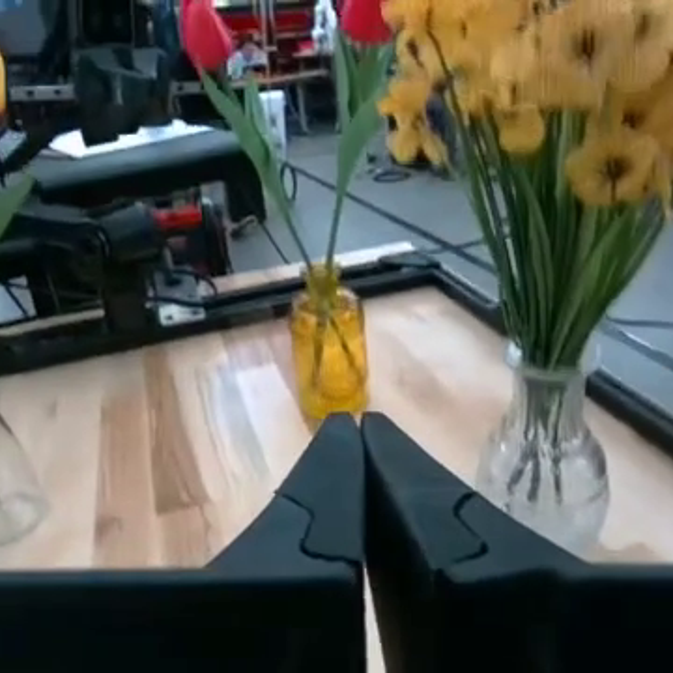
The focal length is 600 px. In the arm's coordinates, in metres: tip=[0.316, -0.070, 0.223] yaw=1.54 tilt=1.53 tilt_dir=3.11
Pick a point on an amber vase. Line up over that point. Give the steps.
Amber vase: pixel (326, 307)
Where the gripper would land: below the image
Error right in the image ≈ -0.002 m
Error up in the image ≈ 0.379 m
Image right, in the arm's axes = (cos(yaw), sin(yaw)) = (cos(1.54), sin(1.54)) = (0.031, 1.000)
Image up, in the arm's axes = (-sin(yaw), cos(yaw)) = (-1.000, 0.031)
Move = error right · image right + error up · image up = -0.002 · (0.031, 1.000) + 0.379 · (-1.000, 0.031) = (-0.379, 0.010) m
New position = tip + move = (0.316, -0.070) + (-0.379, 0.010) = (-0.063, -0.060) m
Length of the move = √((-0.379)² + 0.010²) = 0.379 m
Lined up before moving (within 0.02 m)? 0.379 ≥ 0.02, so no
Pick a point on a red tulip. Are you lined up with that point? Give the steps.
Red tulip: pixel (202, 27)
Where the gripper would land: below the image
Error right in the image ≈ -0.066 m
Error up in the image ≈ 0.354 m
Image right, in the arm's axes = (cos(yaw), sin(yaw)) = (cos(1.54), sin(1.54)) = (0.031, 1.000)
Image up, in the arm's axes = (-sin(yaw), cos(yaw)) = (-1.000, 0.031)
Move = error right · image right + error up · image up = -0.066 · (0.031, 1.000) + 0.354 · (-1.000, 0.031) = (-0.356, -0.055) m
New position = tip + move = (0.316, -0.070) + (-0.356, -0.055) = (-0.040, -0.125) m
Length of the move = √((-0.356)² + (-0.055)²) = 0.360 m
Lined up (within 0.02 m)? 0.360 ≥ 0.02, so no
